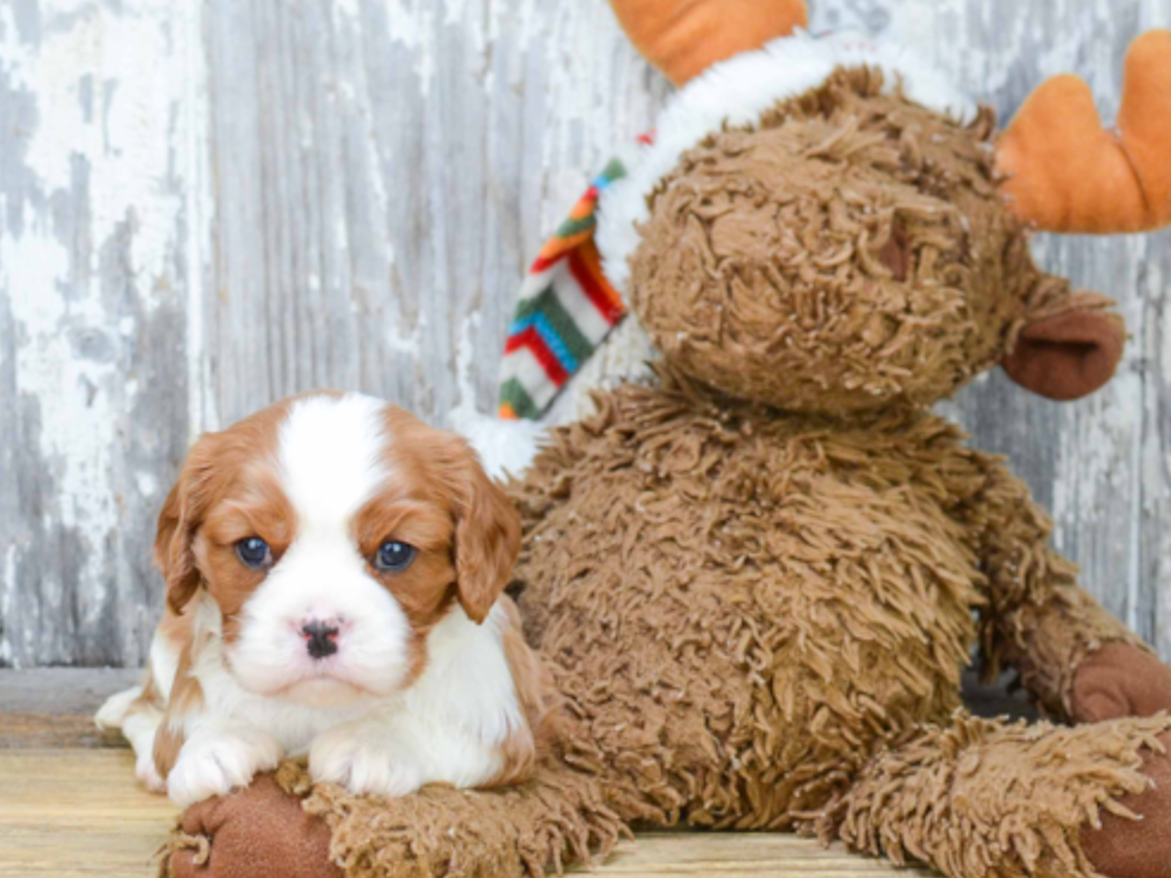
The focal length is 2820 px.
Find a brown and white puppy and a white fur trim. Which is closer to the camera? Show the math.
Brown and white puppy: pixel (332, 609), depth ≈ 115.7 cm
White fur trim: pixel (747, 108), depth ≈ 132.1 cm
Depths: 115.7 < 132.1
Closer to the camera: brown and white puppy
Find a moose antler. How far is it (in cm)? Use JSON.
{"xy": [1162, 127], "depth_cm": 129.5}
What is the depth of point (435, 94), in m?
1.509
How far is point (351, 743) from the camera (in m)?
1.215
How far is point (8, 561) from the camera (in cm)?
157.5
